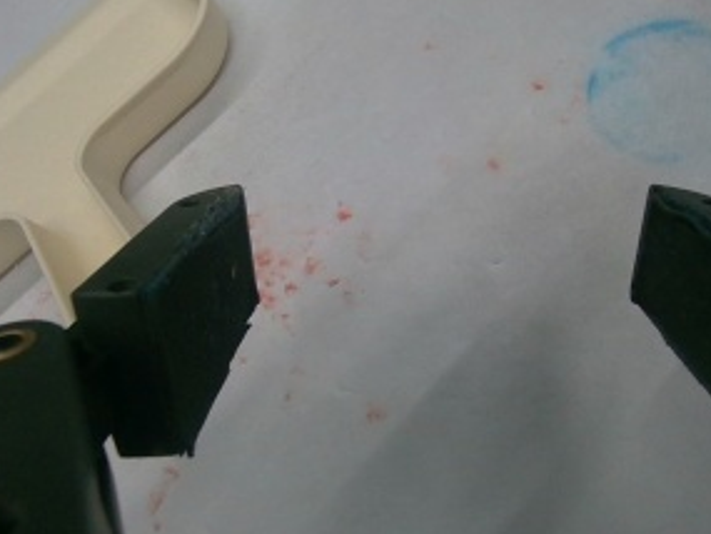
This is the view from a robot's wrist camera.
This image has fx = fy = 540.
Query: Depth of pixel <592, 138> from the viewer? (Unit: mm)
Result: The depth is 142 millimetres.
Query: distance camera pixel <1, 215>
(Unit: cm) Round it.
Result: It's roughly 18 centimetres from the lens.
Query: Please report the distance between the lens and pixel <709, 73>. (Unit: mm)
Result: Roughly 136 millimetres from the viewpoint.
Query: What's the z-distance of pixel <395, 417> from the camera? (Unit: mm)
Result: Looks like 132 millimetres.
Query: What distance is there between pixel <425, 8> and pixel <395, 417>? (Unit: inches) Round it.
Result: approx 5 inches
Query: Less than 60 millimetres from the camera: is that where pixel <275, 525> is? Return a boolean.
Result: False
